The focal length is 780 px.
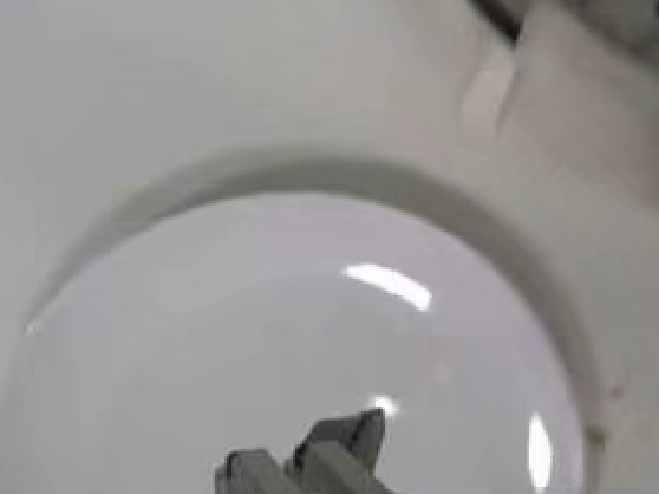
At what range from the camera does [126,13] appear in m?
0.432

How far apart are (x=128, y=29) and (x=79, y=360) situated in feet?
0.568

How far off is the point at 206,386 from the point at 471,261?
0.521 ft

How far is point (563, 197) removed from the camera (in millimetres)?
437

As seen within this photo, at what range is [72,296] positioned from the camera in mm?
422

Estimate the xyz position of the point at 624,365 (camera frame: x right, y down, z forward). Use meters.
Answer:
(0.178, 0.072, 0.444)

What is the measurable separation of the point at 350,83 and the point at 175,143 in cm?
9.8

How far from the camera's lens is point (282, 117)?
0.436 m

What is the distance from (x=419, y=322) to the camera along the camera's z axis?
43.4 centimetres

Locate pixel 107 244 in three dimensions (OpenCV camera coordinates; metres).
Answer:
(-0.113, -0.001, 0.442)

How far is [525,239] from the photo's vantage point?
17.29 inches

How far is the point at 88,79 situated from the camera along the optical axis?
0.435m

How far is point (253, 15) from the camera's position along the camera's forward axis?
1.416 feet

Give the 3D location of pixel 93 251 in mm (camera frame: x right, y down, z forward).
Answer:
(-120, 2, 442)

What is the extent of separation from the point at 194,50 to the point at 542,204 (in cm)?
20.8

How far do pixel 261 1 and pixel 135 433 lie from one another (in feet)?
0.791

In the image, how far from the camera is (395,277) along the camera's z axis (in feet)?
1.392

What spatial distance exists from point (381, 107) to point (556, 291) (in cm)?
14.7
